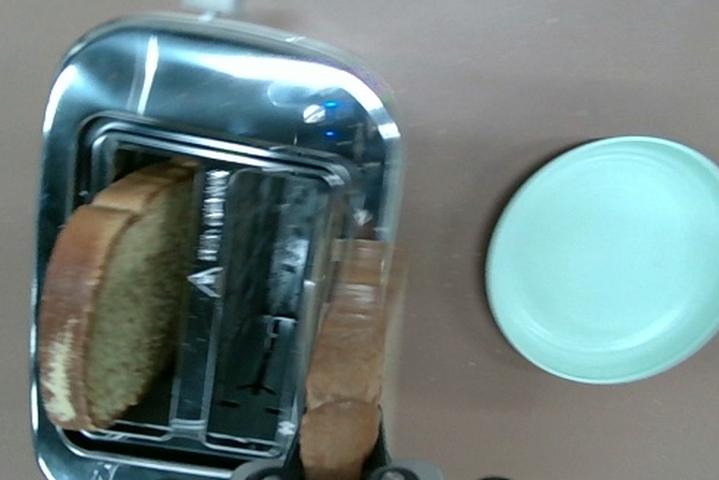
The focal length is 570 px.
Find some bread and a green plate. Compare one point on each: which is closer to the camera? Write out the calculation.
Bread: pixel (121, 257), depth ≈ 21.3 cm
Green plate: pixel (619, 251), depth ≈ 44.5 cm
Comparison: 21.3 < 44.5
Closer: bread
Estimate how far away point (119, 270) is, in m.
0.213
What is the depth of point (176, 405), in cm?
27.0
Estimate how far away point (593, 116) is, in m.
0.421
